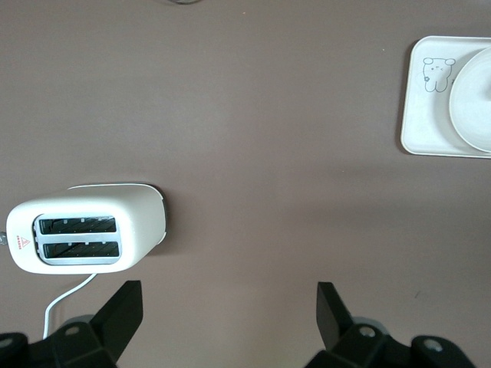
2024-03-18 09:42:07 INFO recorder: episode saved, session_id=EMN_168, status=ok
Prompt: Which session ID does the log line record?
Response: EMN_168

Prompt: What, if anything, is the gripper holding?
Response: Nothing

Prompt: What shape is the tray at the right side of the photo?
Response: It looks rectangular with rounded corners.

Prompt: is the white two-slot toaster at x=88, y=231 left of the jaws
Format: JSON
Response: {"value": true}

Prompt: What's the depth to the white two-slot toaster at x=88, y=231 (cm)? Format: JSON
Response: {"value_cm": 50.4}

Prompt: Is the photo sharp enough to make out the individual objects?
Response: Yes, the objects are reasonably clear and evenly lit.

